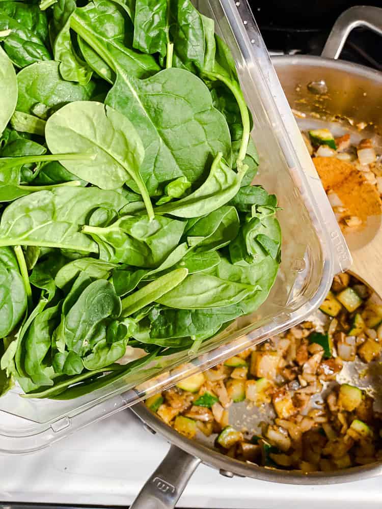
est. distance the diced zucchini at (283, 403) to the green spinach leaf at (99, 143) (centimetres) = 22
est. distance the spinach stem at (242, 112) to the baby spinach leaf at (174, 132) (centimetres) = 3
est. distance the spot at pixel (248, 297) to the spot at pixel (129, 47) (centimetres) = 12
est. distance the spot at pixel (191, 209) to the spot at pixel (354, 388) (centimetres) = 20
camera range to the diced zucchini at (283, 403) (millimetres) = 478
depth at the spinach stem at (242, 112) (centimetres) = 36
